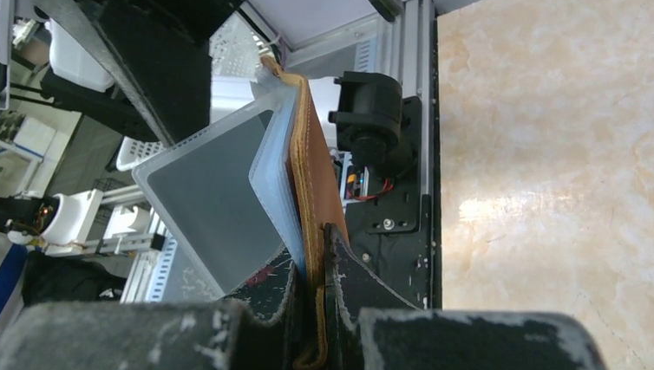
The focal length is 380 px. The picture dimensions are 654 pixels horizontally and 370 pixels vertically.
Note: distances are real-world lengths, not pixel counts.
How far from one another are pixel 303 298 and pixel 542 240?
36.9 centimetres

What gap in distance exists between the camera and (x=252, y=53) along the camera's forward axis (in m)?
0.75

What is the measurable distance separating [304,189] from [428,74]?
49.6 centimetres

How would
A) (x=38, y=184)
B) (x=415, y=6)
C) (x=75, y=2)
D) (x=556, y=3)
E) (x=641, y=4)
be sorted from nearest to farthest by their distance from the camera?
(x=75, y=2), (x=641, y=4), (x=556, y=3), (x=415, y=6), (x=38, y=184)

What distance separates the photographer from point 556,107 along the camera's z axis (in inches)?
16.51

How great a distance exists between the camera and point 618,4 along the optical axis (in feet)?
1.41

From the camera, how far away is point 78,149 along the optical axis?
3.45m

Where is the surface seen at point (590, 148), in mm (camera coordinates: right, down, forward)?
(273, -38, 383)

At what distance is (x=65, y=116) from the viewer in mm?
3864

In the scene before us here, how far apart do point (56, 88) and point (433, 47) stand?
19.34 inches

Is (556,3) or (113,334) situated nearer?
(113,334)

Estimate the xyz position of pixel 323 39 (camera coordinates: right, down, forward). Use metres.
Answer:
(-0.006, -0.279, 0.712)

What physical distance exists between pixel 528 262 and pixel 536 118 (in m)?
0.17

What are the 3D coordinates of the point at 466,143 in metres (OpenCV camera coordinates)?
(0.173, -0.052, 0.463)

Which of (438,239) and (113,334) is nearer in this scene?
(113,334)

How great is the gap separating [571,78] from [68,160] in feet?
13.43

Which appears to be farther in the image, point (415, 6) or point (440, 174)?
point (415, 6)

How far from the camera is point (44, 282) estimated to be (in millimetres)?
826

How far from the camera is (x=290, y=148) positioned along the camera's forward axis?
0.10 meters

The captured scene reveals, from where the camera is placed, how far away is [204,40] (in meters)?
0.18

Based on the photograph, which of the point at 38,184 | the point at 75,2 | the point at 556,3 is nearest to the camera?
the point at 75,2

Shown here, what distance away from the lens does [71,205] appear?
83.2cm

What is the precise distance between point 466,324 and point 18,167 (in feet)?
15.88
